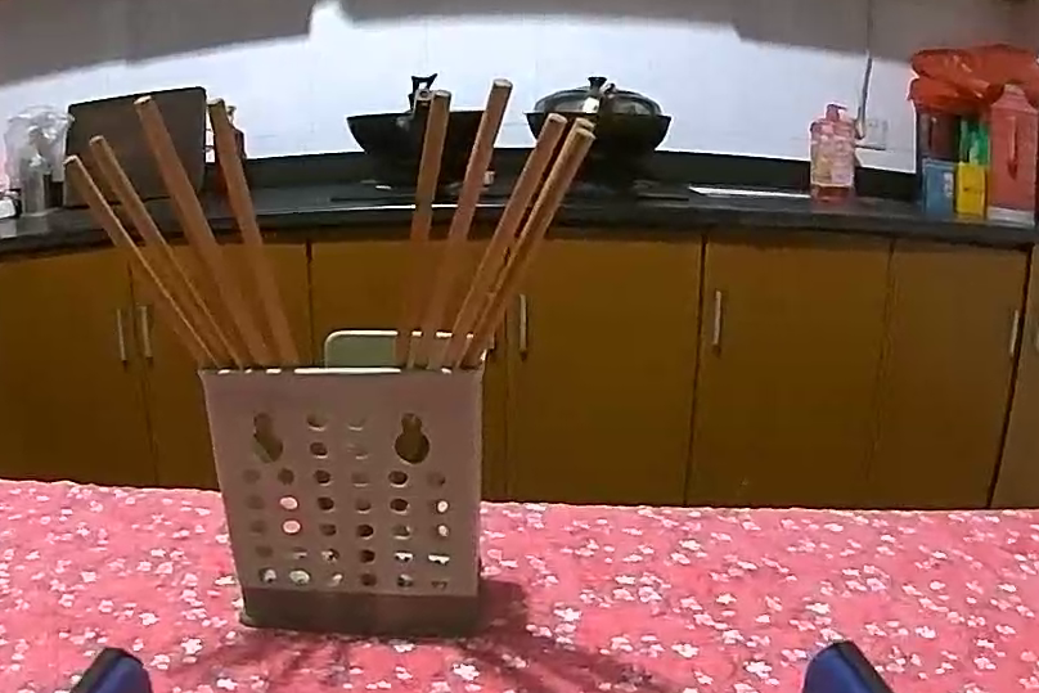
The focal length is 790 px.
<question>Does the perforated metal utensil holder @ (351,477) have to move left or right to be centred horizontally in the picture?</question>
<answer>Right.</answer>
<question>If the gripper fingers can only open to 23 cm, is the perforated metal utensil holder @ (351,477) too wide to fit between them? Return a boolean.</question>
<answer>False</answer>
